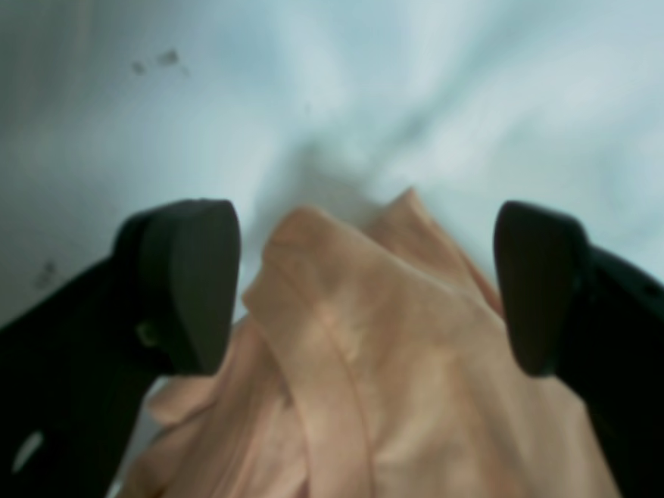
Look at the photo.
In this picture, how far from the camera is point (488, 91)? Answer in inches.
Point (488, 91) sits about 8 in away.
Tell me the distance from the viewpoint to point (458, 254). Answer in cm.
Around 20 cm.
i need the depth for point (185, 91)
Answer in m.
0.22 m, roughly.
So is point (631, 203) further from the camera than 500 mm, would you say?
Nope
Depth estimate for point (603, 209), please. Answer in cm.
I'd estimate 20 cm.
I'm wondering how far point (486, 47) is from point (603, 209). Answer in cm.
About 10 cm apart.
